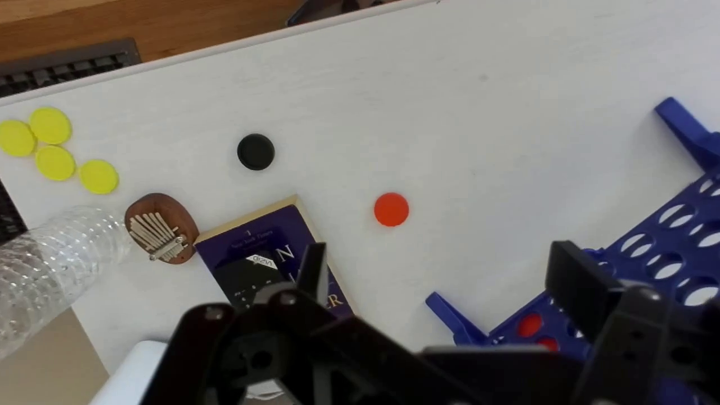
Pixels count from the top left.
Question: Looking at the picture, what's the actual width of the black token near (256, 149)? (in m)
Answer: Roughly 0.03m

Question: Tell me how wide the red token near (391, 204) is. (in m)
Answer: Roughly 0.03m

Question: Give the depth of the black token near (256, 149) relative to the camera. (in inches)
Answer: Roughly 14in

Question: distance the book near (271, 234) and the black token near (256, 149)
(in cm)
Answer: Roughly 8cm

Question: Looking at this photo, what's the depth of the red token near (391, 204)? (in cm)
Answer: Roughly 38cm

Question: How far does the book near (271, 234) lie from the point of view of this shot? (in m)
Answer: Roughly 0.36m

